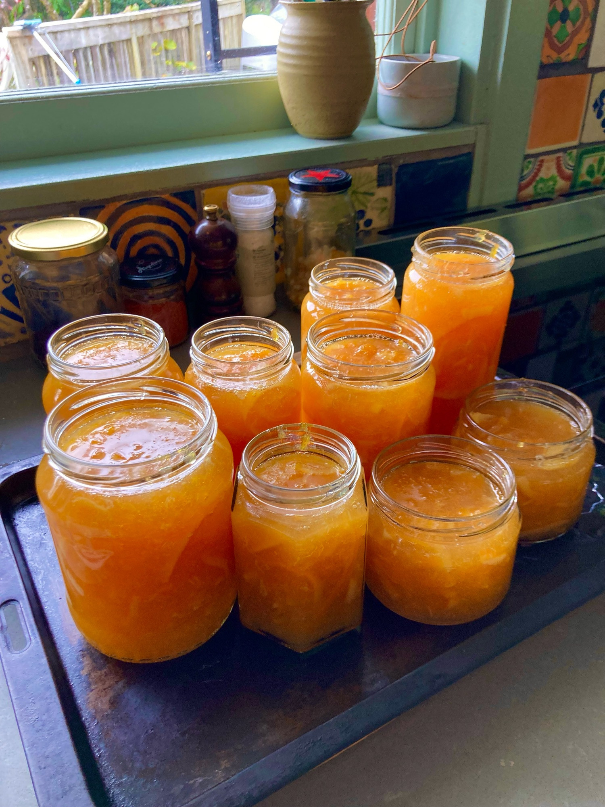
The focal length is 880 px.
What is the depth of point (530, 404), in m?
0.549
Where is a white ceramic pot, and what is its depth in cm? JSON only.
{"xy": [418, 91], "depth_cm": 83.2}
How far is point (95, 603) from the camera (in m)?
0.458
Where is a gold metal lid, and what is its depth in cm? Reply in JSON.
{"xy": [58, 238], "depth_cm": 65.1}
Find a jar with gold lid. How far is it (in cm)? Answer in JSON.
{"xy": [63, 274], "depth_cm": 66.8}
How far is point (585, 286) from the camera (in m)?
0.842
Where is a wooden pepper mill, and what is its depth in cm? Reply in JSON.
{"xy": [214, 267], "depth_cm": 73.5}
